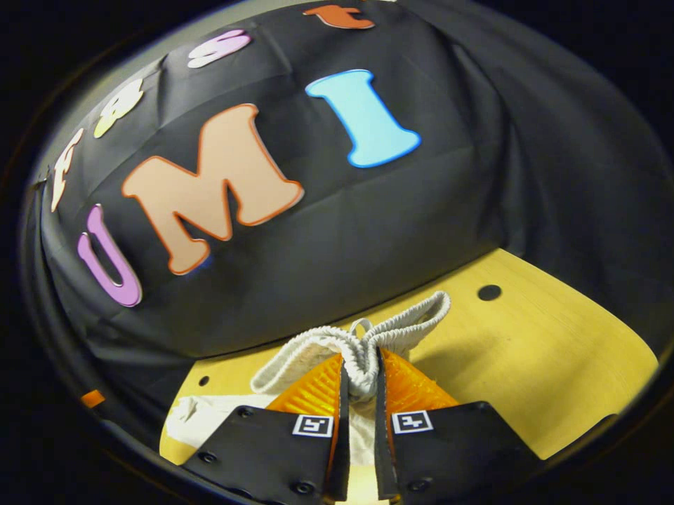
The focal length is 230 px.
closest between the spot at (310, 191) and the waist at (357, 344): The waist at (357, 344).
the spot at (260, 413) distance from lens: 6 cm.
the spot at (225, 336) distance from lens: 57 cm.
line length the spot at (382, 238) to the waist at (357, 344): 40 cm.
